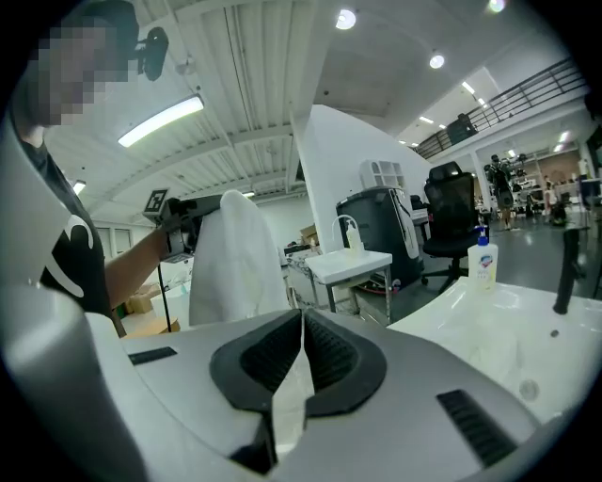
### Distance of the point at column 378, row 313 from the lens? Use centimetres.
Around 103.7 centimetres.

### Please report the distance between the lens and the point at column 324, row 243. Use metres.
That's 1.648 metres.

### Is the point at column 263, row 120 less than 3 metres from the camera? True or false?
True.

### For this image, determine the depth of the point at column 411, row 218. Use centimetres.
That's 133.1 centimetres.

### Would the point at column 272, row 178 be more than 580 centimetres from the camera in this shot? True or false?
False.

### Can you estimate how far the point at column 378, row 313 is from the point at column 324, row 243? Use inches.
Roughly 36.4 inches.

